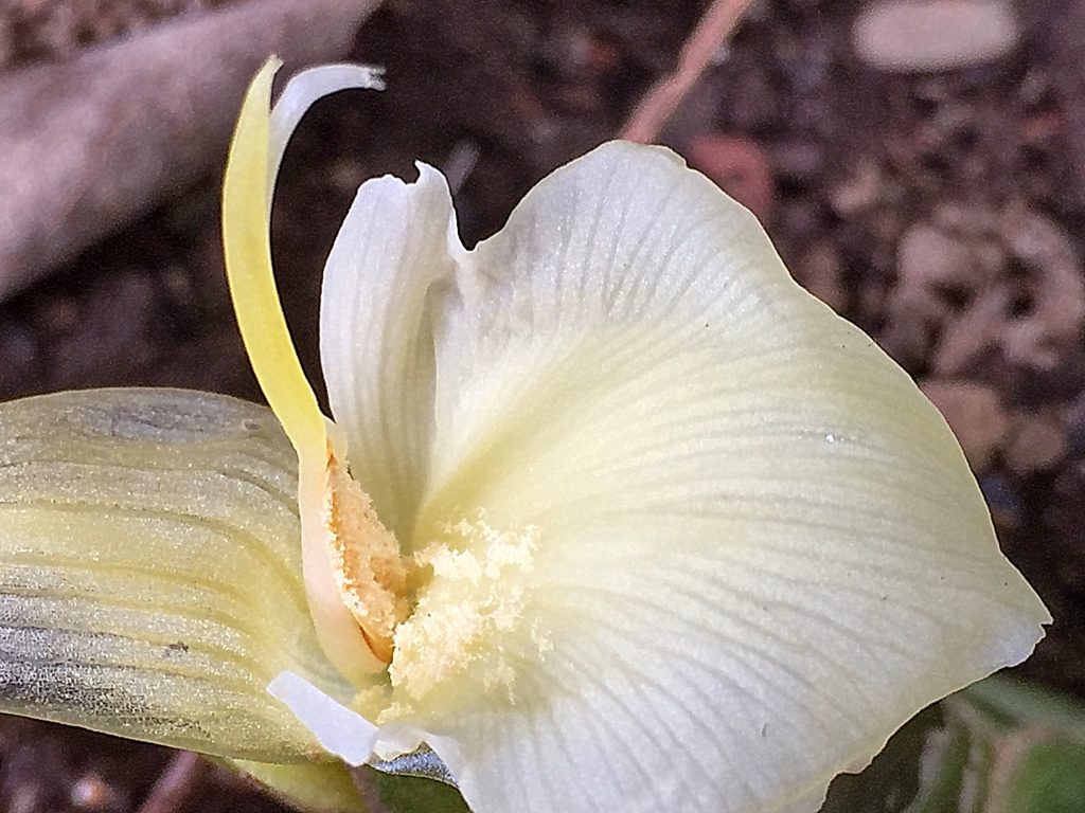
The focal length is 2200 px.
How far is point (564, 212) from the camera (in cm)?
10.1
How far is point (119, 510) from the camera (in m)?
0.10
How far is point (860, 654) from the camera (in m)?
0.09
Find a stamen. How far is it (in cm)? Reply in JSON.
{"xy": [297, 401], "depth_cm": 9.6}
